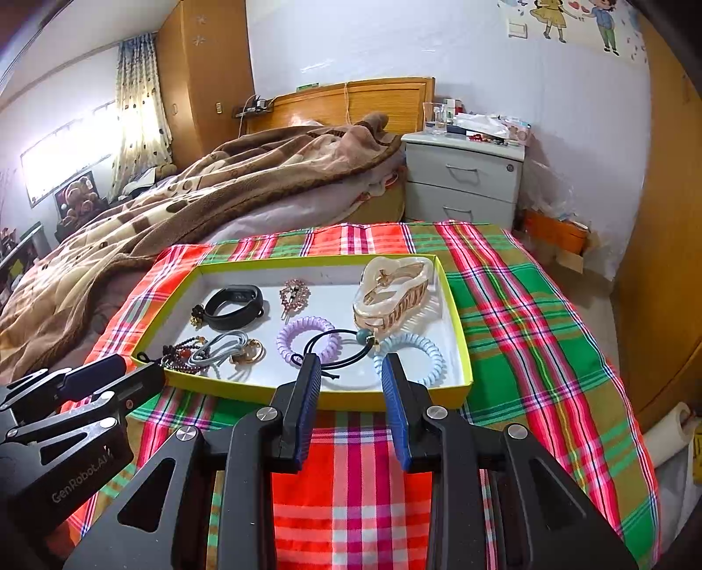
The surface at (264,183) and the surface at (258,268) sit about 16.8 in from each other.
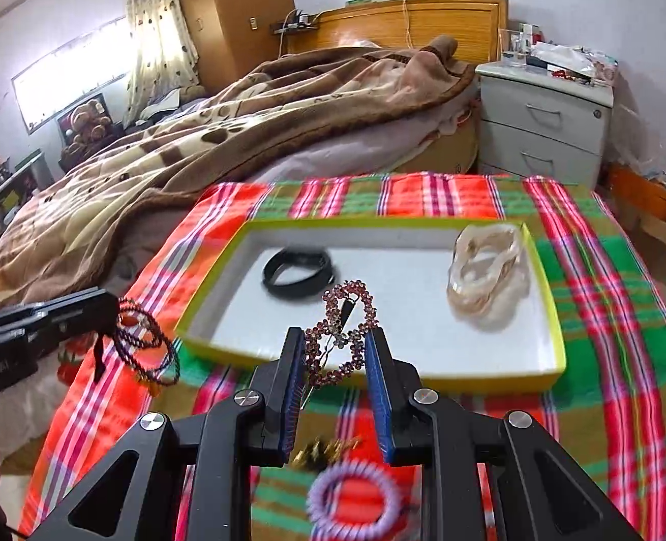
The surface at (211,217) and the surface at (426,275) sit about 11.5 in from each other.
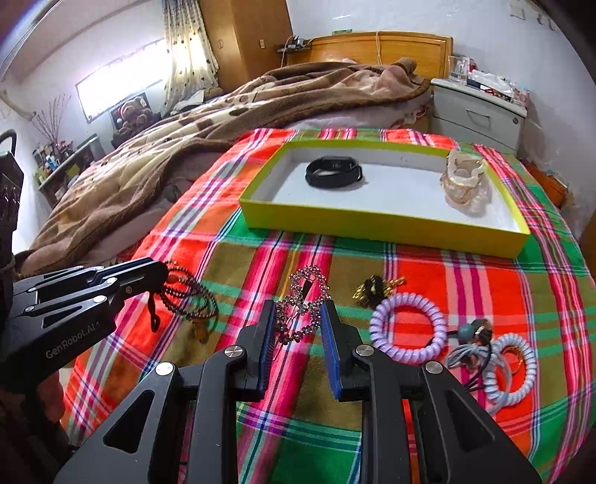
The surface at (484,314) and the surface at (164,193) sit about 22.6 in from each other.
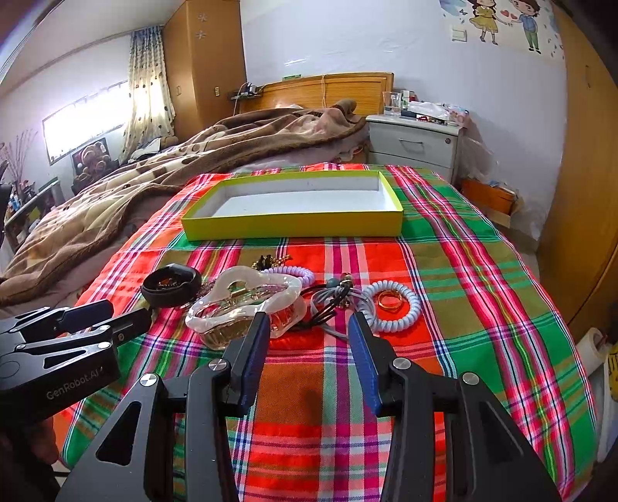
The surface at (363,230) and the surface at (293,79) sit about 68.2 in from each other.
